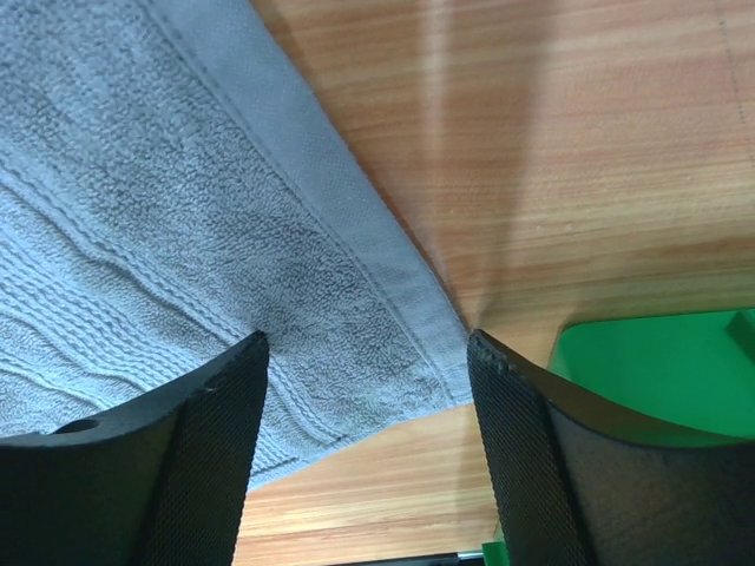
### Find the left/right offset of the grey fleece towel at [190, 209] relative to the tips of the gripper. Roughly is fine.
Best guess: 45 mm to the left.

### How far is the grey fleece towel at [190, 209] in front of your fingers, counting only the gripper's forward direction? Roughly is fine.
I'd say 8 mm.

